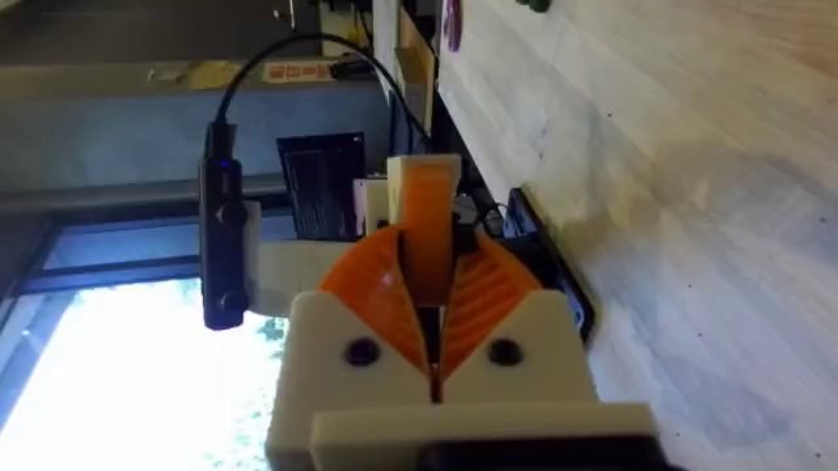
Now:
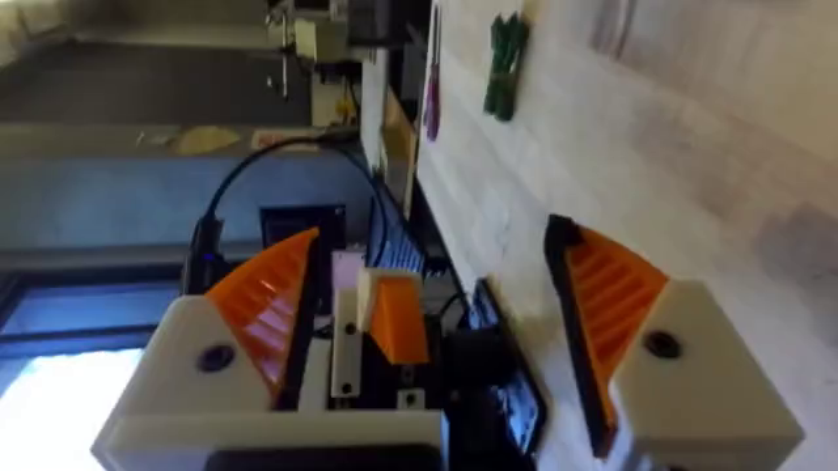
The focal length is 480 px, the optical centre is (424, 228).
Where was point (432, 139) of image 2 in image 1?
[455, 49]
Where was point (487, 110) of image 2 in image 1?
[519, 2]
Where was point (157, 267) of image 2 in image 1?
[182, 205]
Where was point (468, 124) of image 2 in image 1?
[495, 26]
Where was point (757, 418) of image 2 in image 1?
on the gripper
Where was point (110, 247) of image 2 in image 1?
[134, 188]
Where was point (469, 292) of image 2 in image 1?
[502, 203]
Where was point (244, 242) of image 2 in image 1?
[265, 176]
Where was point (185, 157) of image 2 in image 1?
[197, 92]
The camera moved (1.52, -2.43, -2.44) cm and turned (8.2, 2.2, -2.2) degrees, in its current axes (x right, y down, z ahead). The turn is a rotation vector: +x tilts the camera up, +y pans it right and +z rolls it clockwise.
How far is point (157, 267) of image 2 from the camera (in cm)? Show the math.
In image 1: (182, 205)
Lens distortion: small
Without the rotation = (182, 205) rotated by (-8.2, -2.2, 2.2) degrees = (158, 264)
Shift in y = 264 - 267 = -3 px, too small to triangulate
Estimated depth: about 364.6 cm
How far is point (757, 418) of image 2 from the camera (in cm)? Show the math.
In image 1: it moves with the camera, so can't triangulate
Estimated depth: about 11.9 cm
